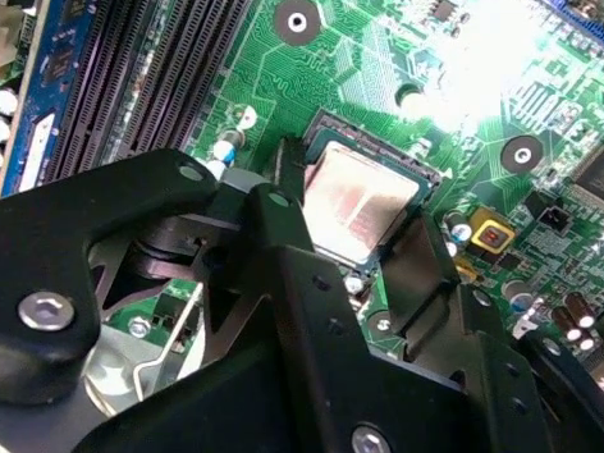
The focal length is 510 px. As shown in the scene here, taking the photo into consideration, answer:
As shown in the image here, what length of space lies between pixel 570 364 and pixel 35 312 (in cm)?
11.1

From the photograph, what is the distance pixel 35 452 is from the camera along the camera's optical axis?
0.202 ft

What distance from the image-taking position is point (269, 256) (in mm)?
96

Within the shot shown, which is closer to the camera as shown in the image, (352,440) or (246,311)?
(352,440)

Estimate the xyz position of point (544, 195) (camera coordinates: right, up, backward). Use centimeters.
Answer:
(7.4, 1.0, -15.3)

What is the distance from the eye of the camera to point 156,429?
2.38 inches

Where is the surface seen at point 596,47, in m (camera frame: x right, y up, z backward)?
(0.078, 0.047, -0.131)

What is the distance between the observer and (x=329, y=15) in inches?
5.08

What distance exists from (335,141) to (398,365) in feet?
0.237

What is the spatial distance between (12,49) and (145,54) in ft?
0.103

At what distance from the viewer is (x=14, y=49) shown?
127 millimetres

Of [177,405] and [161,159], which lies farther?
[161,159]

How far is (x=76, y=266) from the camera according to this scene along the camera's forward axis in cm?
7.5

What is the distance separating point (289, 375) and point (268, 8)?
0.309 feet

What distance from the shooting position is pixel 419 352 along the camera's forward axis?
122 millimetres

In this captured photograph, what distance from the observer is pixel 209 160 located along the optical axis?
14.9 cm

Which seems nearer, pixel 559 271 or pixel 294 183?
pixel 294 183

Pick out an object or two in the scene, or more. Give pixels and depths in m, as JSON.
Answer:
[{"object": "cpu", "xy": [353, 201], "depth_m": 0.150}]
